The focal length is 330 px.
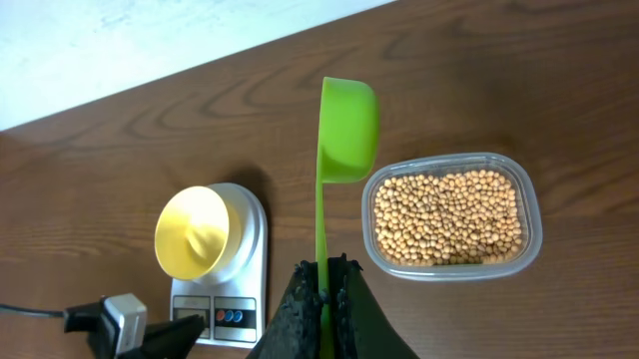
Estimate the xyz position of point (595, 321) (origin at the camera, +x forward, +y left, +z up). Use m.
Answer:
(0.303, -0.263, -0.136)

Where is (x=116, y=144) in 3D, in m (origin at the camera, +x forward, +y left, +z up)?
(0.658, 0.409, 0.069)

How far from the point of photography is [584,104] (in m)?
0.36

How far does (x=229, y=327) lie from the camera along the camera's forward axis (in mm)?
426

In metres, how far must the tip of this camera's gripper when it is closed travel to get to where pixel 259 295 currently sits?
0.35

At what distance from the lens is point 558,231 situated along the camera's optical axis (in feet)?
1.09

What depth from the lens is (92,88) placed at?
0.69m

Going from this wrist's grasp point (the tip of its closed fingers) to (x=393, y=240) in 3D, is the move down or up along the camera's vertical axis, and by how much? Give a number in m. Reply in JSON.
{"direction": "down", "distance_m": 0.031}

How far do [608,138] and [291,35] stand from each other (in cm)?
46.3

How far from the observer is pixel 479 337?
333mm

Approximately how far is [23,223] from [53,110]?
0.27 m

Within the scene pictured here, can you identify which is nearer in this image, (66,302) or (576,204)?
(576,204)

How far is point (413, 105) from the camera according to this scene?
436mm

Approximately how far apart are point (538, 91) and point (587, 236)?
173 millimetres

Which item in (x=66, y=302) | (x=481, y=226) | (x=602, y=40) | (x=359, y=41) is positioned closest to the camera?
(x=481, y=226)

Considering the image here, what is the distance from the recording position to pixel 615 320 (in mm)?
298

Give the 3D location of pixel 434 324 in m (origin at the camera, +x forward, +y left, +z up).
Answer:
(0.353, -0.130, -0.161)

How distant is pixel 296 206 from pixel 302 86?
0.20 meters

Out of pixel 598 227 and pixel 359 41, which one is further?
pixel 359 41

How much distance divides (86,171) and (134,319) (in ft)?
1.64

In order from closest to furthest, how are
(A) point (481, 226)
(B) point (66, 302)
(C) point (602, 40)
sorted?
1. (A) point (481, 226)
2. (C) point (602, 40)
3. (B) point (66, 302)

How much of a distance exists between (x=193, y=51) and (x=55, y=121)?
0.46 meters

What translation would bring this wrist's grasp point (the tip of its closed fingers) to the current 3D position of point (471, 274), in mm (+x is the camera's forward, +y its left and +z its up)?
(196, -141, -53)

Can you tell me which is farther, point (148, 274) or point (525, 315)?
point (148, 274)

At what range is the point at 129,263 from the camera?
550 mm

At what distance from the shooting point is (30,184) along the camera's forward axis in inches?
29.05

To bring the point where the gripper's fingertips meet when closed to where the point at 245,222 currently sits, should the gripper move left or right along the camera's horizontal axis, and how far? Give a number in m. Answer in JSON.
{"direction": "left", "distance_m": 0.095}
